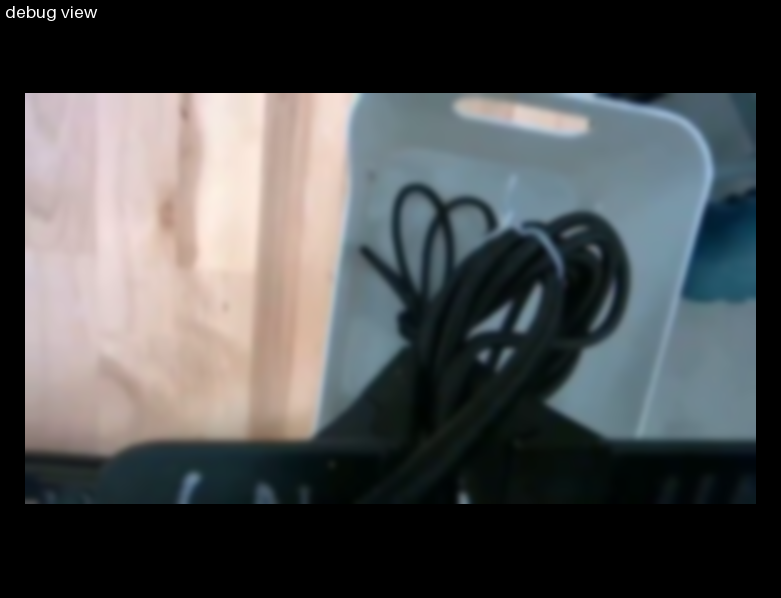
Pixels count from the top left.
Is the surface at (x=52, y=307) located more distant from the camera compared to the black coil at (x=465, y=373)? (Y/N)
Y
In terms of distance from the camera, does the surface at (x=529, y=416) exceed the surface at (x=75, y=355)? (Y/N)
N
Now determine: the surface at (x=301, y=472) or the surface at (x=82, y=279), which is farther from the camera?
The surface at (x=82, y=279)
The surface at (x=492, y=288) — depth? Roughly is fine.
10 centimetres
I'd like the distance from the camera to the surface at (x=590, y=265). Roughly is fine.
11 centimetres
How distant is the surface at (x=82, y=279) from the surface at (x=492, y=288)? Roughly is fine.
24 centimetres
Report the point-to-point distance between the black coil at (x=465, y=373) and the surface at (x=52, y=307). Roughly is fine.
25 centimetres
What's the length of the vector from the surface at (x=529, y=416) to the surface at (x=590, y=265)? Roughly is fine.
6 centimetres
